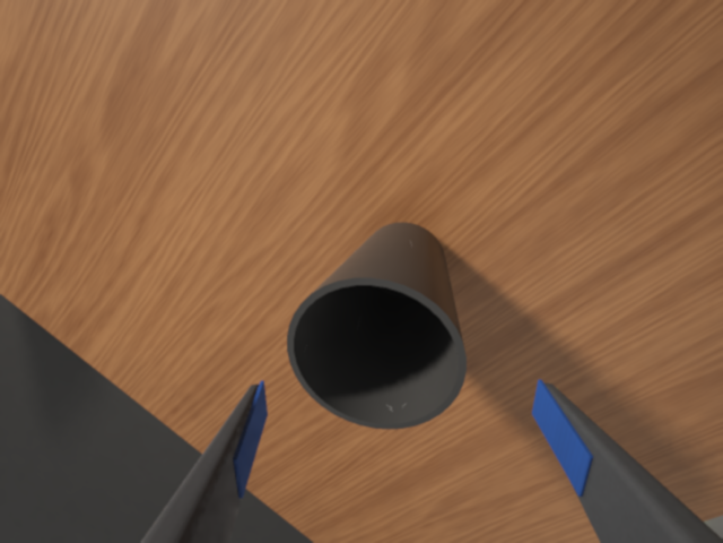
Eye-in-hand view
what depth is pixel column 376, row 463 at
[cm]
33 centimetres
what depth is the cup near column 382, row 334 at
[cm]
23 centimetres
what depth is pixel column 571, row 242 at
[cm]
22 centimetres
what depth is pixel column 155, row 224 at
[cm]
28 centimetres
